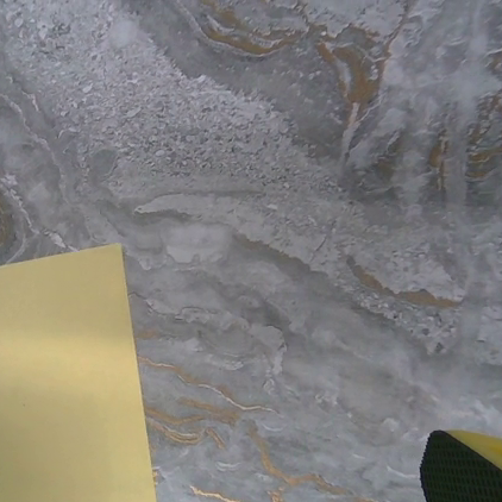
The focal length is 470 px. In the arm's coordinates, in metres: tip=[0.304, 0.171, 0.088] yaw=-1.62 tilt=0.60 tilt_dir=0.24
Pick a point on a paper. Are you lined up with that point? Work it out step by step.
Paper: at (12, 357)
Going straight down, the gripper lands at: (240, 406)
Error right in the image ~ -0.089 m
Error up in the image ~ 0.019 m
Image right, in the arm's axes = (cos(yaw), sin(yaw)) = (cos(-1.62), sin(-1.62)) = (-0.049, -0.999)
Image up, in the arm's axes = (-sin(yaw), cos(yaw)) = (0.999, -0.049)
Move = error right * image right + error up * image up = -0.089 * (-0.049, -0.999) + 0.019 * (0.999, -0.049) = (0.023, 0.088) m
New position = tip + move = (0.304, 0.171) + (0.023, 0.088) = (0.327, 0.259) m
Length of the move = sqrt(0.023**2 + 0.088**2) = 0.091 m
Lined up (within 0.02 m)? 0.091 >= 0.02, so no
